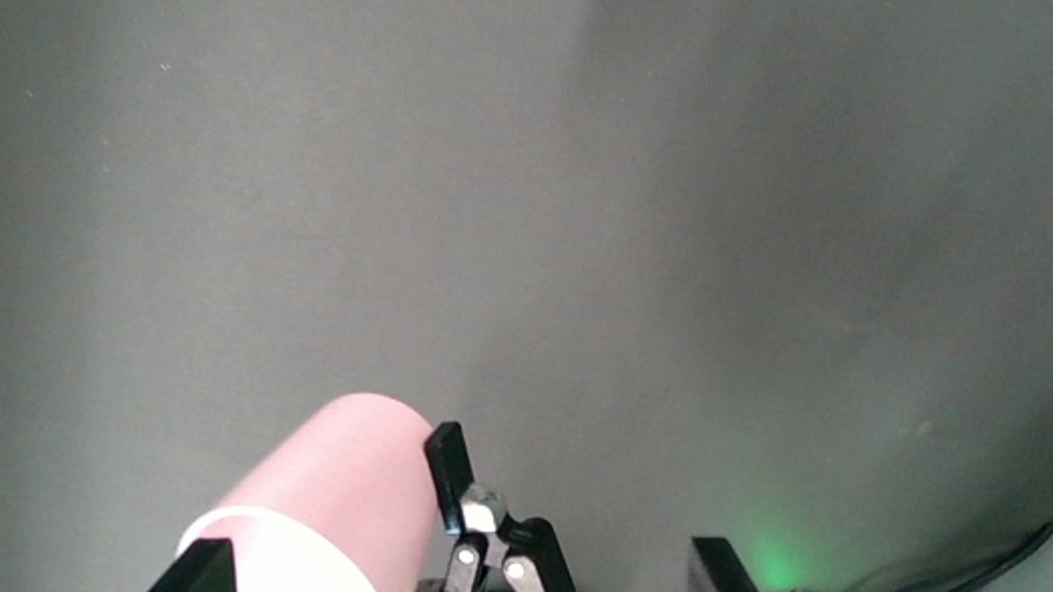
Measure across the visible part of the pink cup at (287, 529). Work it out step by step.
Actual size ≈ 7.2 cm
Edges: (215, 508), (419, 569)
Apparent size = sqrt((419 - 215)^2 + (569 - 508)^2) = 213 px
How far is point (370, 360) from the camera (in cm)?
70.2
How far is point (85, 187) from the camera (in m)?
0.61
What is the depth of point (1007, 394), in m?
0.71
